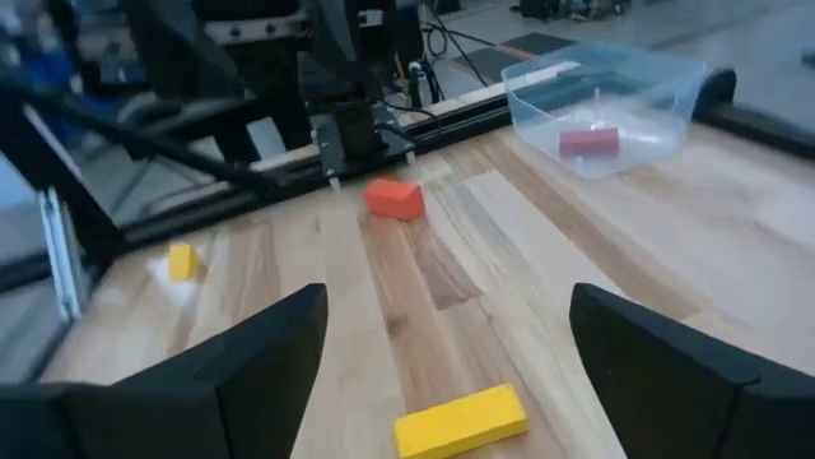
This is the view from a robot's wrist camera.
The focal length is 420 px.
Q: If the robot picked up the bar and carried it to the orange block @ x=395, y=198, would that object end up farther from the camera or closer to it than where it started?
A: farther
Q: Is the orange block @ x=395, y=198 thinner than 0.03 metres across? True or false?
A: False.
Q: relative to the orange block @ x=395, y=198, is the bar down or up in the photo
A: down
